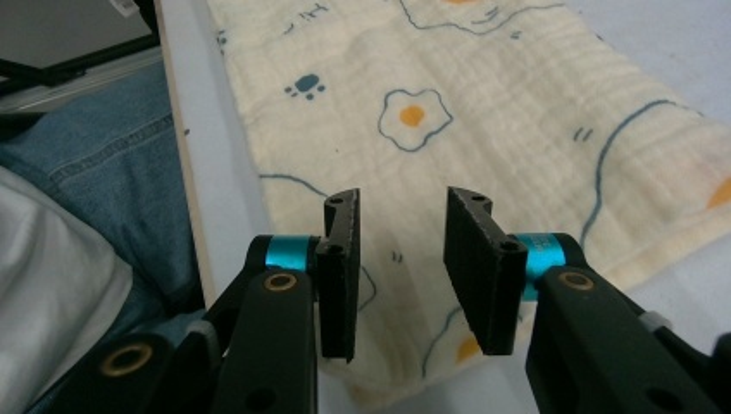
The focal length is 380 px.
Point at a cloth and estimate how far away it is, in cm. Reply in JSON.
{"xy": [409, 97], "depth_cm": 15.2}
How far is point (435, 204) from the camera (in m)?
0.13
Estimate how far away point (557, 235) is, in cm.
8.1
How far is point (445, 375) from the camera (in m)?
0.10
